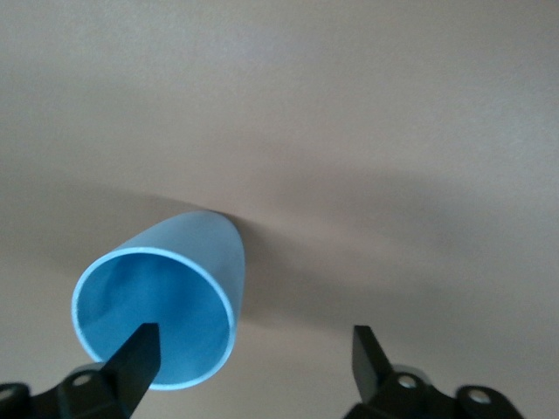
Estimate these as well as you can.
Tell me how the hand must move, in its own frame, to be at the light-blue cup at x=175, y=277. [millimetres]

left by 66 millimeters, then up by 2 millimeters, then forward by 84 millimeters

